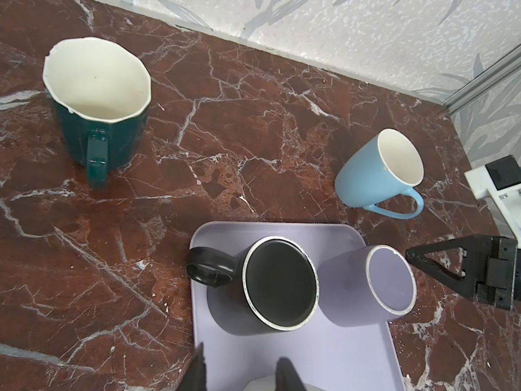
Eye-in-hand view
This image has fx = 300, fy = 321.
Query: so is the teal handle seen at column 96, row 139 left of the tool tip or what
Result: Yes.
Query: Exercise: find the lateral displacement from the fingertips to the light blue mug seen at column 382, row 173. Answer in m.
Result: 0.188 to the right
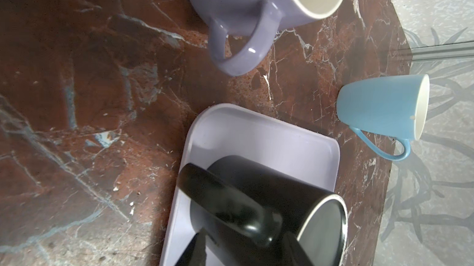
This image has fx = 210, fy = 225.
Query: so is the blue mug seen at column 381, row 105 left of the tool tip or what
Result: No.
Query: Exercise: find the lateral displacement from the fingertips to the black mug seen at column 250, row 203. Answer in m.
Result: 0.003 to the right
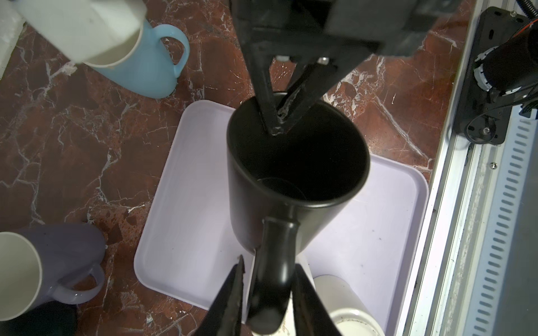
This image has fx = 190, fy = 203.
Query: so is the blue mug seen at column 137, row 64 left of the tool tip or what
Result: Yes.
